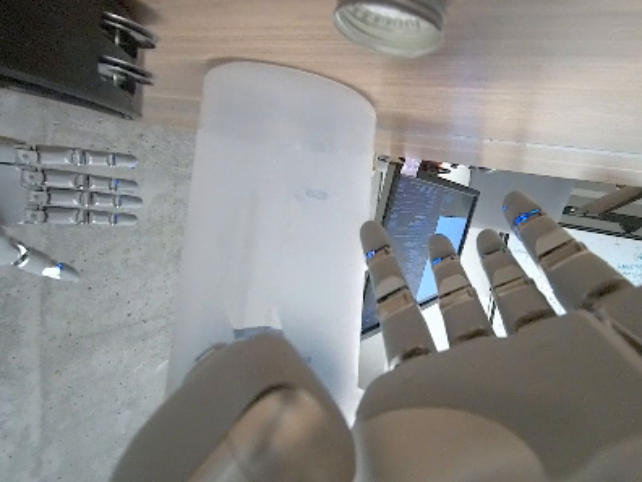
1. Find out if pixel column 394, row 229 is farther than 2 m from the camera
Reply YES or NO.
NO
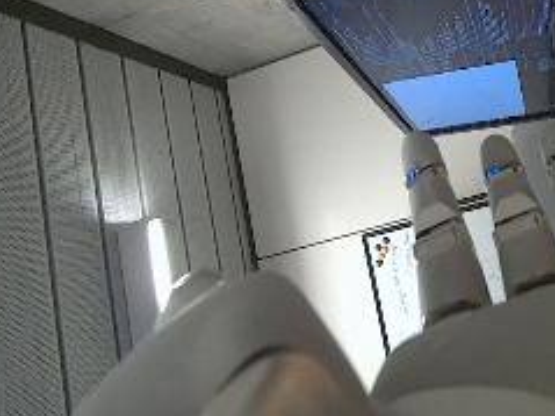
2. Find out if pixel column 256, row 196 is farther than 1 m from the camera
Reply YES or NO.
YES
